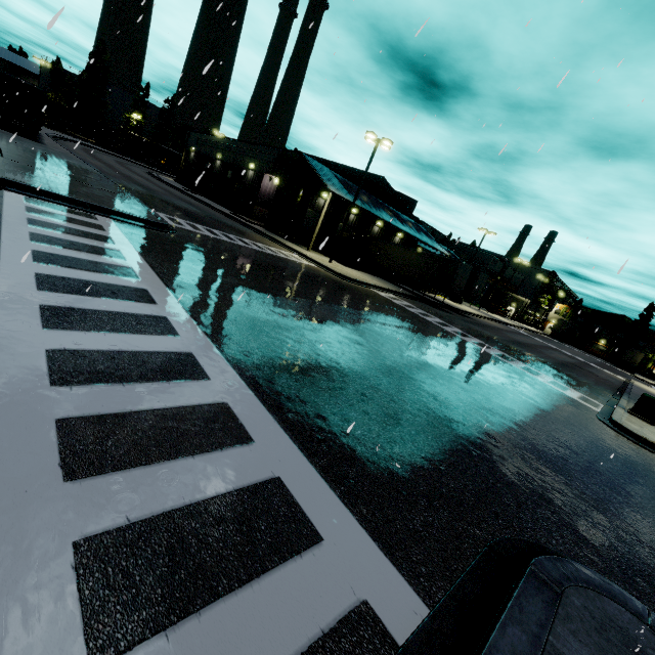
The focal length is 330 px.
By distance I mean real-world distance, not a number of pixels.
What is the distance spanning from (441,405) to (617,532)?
11.5 ft

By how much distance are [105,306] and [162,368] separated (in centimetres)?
212

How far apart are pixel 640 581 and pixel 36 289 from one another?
10.1m

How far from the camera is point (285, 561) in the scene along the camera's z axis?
2844 millimetres

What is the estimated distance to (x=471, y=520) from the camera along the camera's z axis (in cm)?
432

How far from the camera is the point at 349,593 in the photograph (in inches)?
111

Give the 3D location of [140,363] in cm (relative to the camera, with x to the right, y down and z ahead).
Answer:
(-266, 52, 466)

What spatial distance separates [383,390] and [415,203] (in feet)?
144

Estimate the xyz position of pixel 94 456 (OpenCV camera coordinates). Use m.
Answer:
(-2.17, 1.21, 3.05)

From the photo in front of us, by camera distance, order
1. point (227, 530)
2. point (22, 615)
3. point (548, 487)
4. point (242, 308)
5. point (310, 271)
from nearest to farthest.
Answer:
point (22, 615) → point (227, 530) → point (548, 487) → point (242, 308) → point (310, 271)

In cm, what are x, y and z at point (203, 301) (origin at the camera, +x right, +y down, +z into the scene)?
(-303, -64, 797)

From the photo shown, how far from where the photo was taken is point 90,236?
923 centimetres

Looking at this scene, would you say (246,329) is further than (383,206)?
No

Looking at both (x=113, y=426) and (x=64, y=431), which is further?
(x=113, y=426)

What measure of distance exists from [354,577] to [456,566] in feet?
4.33

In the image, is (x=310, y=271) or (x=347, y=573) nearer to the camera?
(x=347, y=573)

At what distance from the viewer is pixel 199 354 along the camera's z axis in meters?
5.54

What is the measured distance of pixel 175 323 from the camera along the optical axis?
626 cm

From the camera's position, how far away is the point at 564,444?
8602 millimetres

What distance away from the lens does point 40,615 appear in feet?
6.44

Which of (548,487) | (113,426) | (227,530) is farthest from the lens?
(548,487)

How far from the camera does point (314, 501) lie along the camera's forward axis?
358cm

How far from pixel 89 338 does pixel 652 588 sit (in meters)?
8.60
